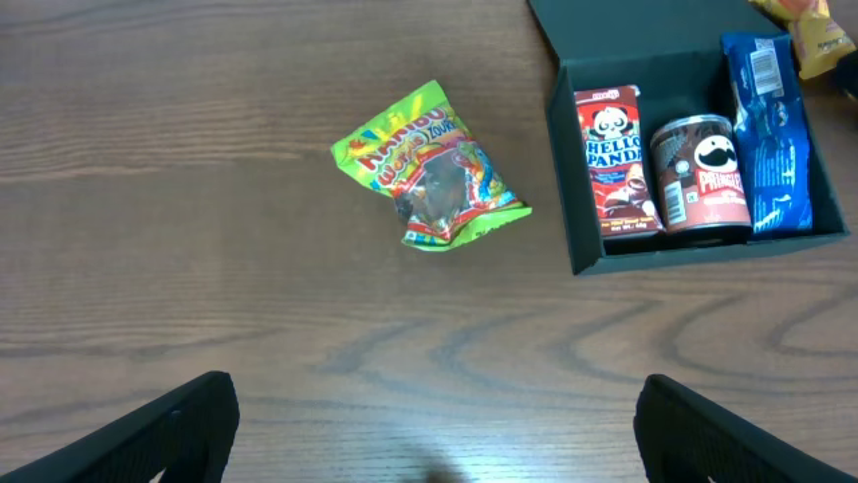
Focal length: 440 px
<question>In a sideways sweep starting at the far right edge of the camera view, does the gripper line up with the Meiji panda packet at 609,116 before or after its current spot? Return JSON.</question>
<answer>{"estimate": "before"}</answer>
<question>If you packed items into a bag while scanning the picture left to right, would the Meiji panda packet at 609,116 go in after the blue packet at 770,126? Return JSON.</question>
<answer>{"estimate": "no"}</answer>
